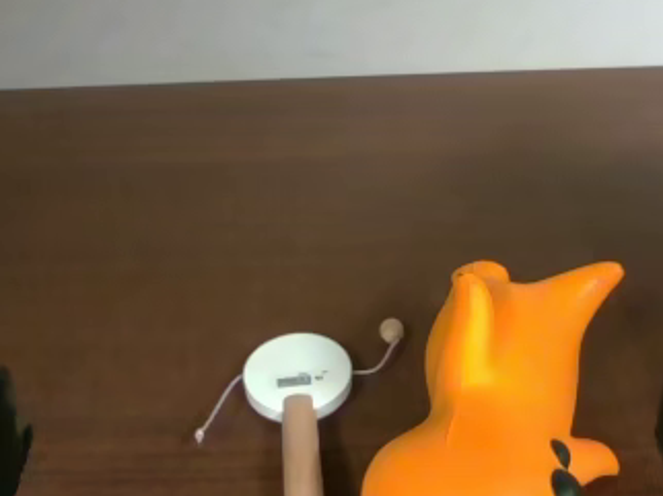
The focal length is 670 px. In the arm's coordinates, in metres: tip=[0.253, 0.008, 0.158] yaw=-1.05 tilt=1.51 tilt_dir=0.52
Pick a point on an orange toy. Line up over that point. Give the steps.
Orange toy: at (491, 468)
Spot straight below the gripper: below the picture
Gap right in the picture ≈ 0.041 m
Gap up in the picture ≈ 0.067 m
Picture right, in the arm's axes = (cos(yaw), sin(yaw)) = (cos(-1.05), sin(-1.05)) = (0.498, -0.867)
Picture up, in the arm's axes = (-sin(yaw), cos(yaw)) = (0.867, 0.498)
Move = gap right * picture right + gap up * picture up = 0.041 * (0.498, -0.867) + 0.067 * (0.867, 0.498) = (0.079, -0.002) m
New position = tip + move = (0.253, 0.008) + (0.079, -0.002) = (0.332, 0.006) m
Length of the move = sqrt(0.079^2 + (-0.002)^2) = 0.079 m
Lined up already (within 0.02 m)? 0.079 >= 0.02, so no
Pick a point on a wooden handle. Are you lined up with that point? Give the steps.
Wooden handle: at (301, 472)
Spot straight below the gripper: below the picture
Gap right in the picture ≈ -0.024 m
Gap up in the picture ≈ 0.098 m
Picture right, in the arm's axes = (cos(yaw), sin(yaw)) = (cos(-1.05), sin(-1.05)) = (0.498, -0.867)
Picture up, in the arm's axes = (-sin(yaw), cos(yaw)) = (0.867, 0.498)
Move = gap right * picture right + gap up * picture up = -0.024 * (0.498, -0.867) + 0.098 * (0.867, 0.498) = (0.073, 0.070) m
New position = tip + move = (0.253, 0.008) + (0.073, 0.070) = (0.326, 0.078) m
Length of the move = sqrt(0.073^2 + 0.070^2) = 0.101 m
Lined up (within 0.02 m)? 0.101 >= 0.02, so no
